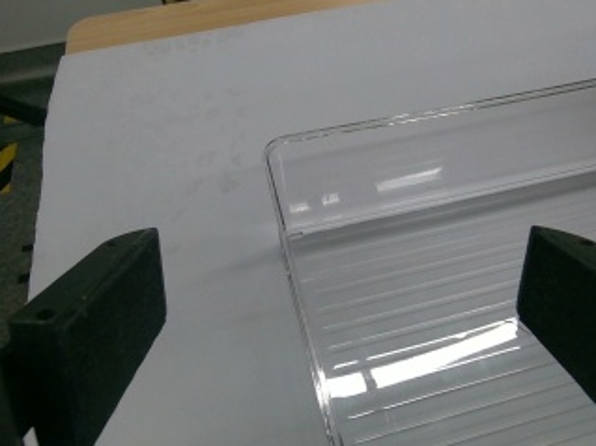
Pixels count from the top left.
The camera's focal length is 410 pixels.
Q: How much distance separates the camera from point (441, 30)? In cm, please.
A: Point (441, 30) sits about 34.9cm away.
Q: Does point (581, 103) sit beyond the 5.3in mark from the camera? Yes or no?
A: yes
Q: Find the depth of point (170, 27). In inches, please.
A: The camera is 15.2in from point (170, 27).
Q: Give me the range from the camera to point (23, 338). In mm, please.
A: It's 61mm away.
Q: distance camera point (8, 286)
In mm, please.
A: I'd estimate 898mm.
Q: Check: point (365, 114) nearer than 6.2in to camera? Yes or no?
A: no
